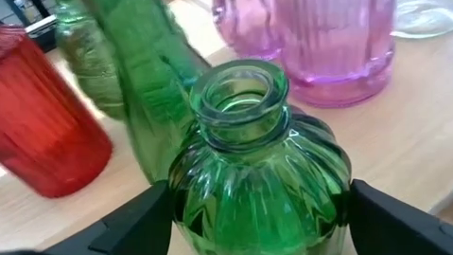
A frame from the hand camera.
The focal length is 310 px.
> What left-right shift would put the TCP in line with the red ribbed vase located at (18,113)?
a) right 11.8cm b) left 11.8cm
b
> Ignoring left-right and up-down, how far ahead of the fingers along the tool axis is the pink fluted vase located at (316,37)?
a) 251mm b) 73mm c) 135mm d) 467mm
b
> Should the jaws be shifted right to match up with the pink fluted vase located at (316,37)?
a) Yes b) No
a
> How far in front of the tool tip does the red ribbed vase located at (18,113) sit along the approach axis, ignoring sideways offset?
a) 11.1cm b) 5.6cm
b
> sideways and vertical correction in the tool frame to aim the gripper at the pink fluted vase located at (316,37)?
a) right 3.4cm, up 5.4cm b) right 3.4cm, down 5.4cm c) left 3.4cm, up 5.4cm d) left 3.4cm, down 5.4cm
a
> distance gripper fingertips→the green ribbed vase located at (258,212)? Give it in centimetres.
2.0cm
